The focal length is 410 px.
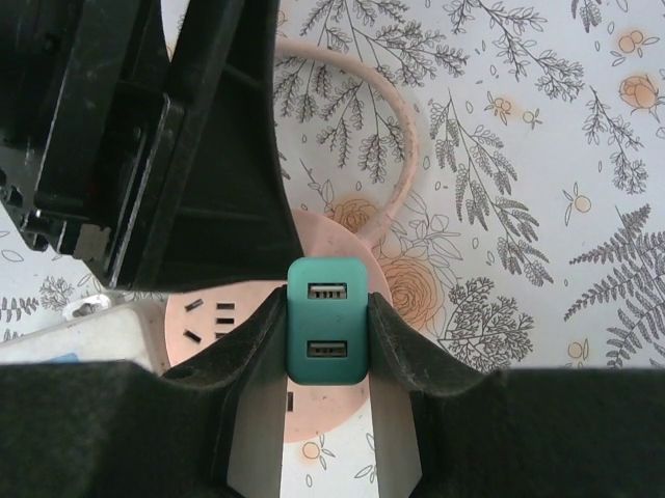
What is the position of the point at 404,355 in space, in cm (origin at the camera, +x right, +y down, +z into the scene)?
(1.5, 2.3, 8.9)

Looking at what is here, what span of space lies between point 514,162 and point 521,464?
0.671ft

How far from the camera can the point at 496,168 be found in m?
0.209

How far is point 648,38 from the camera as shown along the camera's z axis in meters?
0.211

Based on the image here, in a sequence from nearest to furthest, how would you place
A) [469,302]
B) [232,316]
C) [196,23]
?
[196,23] → [232,316] → [469,302]

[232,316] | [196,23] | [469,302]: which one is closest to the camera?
[196,23]

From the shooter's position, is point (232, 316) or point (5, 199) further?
point (232, 316)

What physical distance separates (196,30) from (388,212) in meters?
0.130

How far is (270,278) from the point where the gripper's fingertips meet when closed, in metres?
0.027

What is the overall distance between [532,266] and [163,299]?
18.6cm

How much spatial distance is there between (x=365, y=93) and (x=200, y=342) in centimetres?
14.8

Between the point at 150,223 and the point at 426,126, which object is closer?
the point at 150,223

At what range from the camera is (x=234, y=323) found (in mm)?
178

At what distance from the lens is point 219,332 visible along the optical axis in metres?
0.176

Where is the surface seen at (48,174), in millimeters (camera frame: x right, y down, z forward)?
(-64, -16, 90)

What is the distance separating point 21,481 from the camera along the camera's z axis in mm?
29

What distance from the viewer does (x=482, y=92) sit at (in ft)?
0.697

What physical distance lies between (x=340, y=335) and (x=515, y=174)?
0.155 metres

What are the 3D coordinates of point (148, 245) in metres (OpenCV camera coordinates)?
(-0.048, -0.001, 0.104)

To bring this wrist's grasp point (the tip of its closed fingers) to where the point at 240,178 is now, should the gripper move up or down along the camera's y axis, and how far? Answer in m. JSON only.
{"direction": "up", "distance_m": 0.042}

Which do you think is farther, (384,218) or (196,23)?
(384,218)

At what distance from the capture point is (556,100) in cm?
21.1

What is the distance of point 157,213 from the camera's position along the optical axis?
10.2 cm

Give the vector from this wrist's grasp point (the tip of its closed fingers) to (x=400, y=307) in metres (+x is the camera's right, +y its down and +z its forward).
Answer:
(0.035, 0.011, 0.056)

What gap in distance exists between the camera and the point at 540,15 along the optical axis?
0.703 ft

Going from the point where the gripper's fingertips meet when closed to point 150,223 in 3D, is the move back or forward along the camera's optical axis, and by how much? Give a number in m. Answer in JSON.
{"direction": "back", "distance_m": 0.046}
